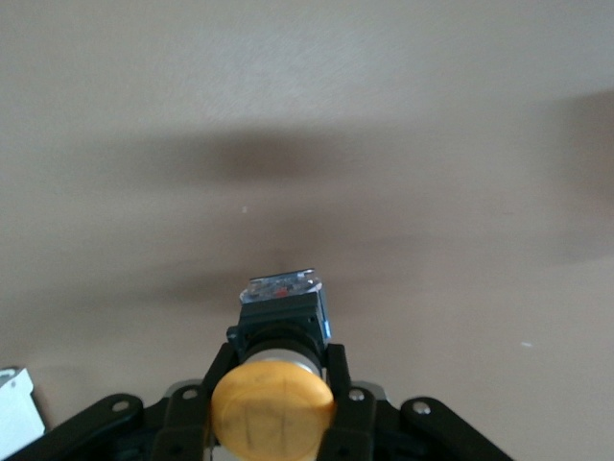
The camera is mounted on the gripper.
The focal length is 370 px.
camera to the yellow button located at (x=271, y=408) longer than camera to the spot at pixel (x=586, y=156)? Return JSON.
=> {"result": false}
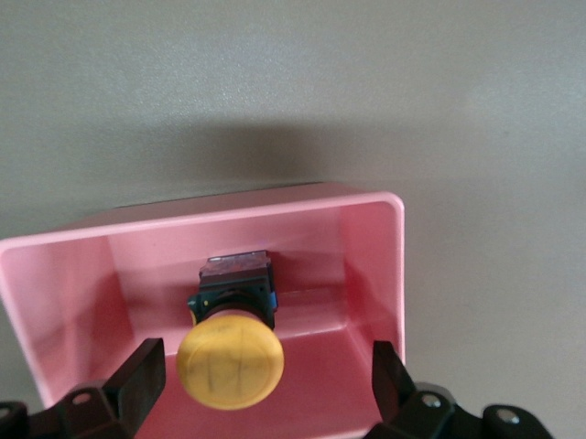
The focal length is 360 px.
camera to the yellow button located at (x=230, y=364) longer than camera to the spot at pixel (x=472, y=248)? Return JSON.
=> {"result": false}
